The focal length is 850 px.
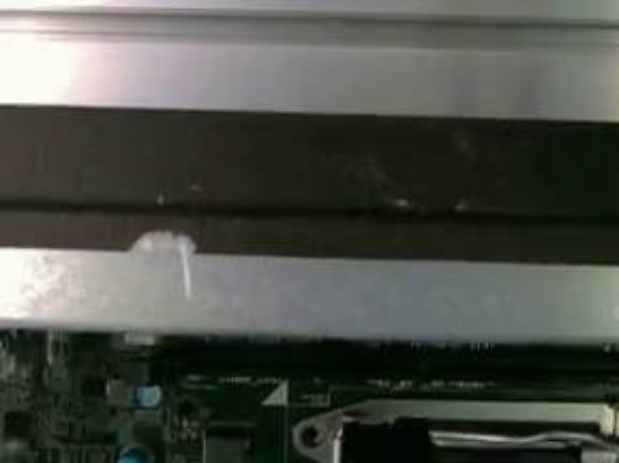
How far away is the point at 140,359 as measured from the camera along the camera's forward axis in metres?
0.216

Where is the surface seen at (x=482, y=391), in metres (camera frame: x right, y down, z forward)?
(0.044, 0.040, 0.221)

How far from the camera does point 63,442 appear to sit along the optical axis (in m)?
0.225

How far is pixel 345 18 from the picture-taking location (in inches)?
9.74

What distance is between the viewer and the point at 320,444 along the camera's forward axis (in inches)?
8.73

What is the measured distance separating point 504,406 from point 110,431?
10.0 centimetres

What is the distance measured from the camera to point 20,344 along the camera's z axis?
0.224 m

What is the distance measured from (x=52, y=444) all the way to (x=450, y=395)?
102mm

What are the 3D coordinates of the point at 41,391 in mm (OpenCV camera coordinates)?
(-68, 40, 224)

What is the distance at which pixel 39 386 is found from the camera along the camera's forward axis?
0.224 metres

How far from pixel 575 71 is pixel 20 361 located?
173 mm

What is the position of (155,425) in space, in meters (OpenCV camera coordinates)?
(-0.039, 0.049, 0.224)

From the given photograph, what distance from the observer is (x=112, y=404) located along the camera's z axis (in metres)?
0.222

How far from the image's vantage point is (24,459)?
0.226 metres

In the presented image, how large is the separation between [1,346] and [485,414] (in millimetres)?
124

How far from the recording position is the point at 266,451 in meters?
0.224
